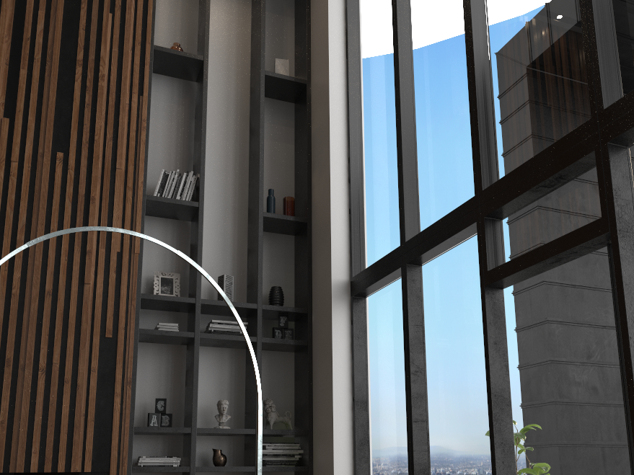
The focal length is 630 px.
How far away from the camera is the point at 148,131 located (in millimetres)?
5340

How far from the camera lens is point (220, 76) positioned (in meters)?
6.18

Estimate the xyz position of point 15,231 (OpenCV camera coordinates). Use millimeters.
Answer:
(-2140, -38, 4532)

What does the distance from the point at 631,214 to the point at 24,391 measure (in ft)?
12.4

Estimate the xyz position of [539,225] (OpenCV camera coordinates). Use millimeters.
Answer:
(1124, -58, 3254)

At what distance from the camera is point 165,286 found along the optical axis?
5.14 m

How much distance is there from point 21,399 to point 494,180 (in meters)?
3.34

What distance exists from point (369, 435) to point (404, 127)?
226cm

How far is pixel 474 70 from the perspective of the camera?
3848mm

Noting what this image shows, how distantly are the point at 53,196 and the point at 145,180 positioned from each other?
0.74 metres

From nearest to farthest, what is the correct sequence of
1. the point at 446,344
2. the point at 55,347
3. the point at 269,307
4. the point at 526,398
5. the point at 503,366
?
the point at 503,366
the point at 446,344
the point at 55,347
the point at 269,307
the point at 526,398

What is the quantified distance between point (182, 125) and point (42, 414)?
112 inches

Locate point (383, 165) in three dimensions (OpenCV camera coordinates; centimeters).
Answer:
(52, -55, 506)

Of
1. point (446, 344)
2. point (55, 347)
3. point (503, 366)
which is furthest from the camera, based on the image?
point (55, 347)

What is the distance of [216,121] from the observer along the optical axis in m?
6.00

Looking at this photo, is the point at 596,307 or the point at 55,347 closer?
the point at 55,347

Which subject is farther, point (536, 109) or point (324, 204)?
point (324, 204)

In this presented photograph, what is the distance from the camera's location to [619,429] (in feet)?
20.9

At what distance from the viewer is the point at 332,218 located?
522 centimetres

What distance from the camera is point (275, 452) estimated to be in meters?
4.86

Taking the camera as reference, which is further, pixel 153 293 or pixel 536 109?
pixel 153 293

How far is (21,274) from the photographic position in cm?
444

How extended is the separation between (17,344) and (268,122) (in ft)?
10.1
